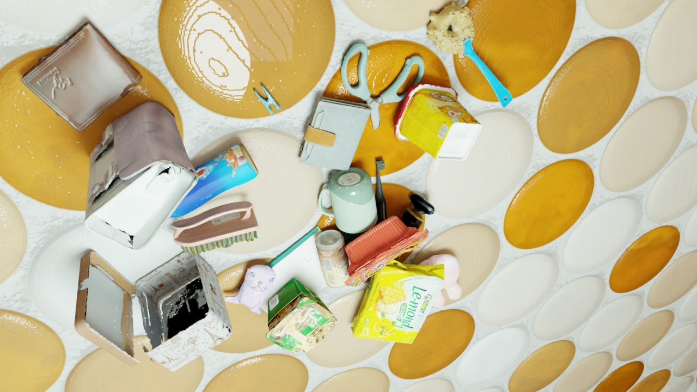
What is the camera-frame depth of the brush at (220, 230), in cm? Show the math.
Edge pixels: (174, 240), (255, 217)
Physical size across the view ≈ 15.0 cm
Apparent size = √((255 - 174)² + (240 - 217)²) = 84 px
Focal length ≈ 500 px
Depth = focal length × physical size / apparent size = 500 × 15.0 / 84 = 89.3 cm
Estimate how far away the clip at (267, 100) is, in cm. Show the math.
Edge pixels: (260, 84), (280, 110)
Physical size across the view ≈ 5.4 cm
Apparent size = √((280 - 260)² + (110 - 84)²) = 33 px
Depth = focal length × physical size / apparent size = 500 × 5.4 / 33 = 81.8 cm
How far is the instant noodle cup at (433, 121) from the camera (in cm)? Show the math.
Edge pixels: (402, 102), (476, 139)
Physical size across the view ≈ 14.8 cm
Apparent size = √((476 - 402)² + (139 - 102)²) = 83 px
Depth = focal length × physical size / apparent size = 500 × 14.8 / 83 = 89.2 cm
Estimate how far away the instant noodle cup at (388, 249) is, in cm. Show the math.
Edge pixels: (345, 283), (427, 230)
Physical size across the view ≈ 19.3 cm
Apparent size = √((427 - 345)² + (283 - 230)²) = 98 px
Depth = focal length × physical size / apparent size = 500 × 19.3 / 98 = 98.5 cm
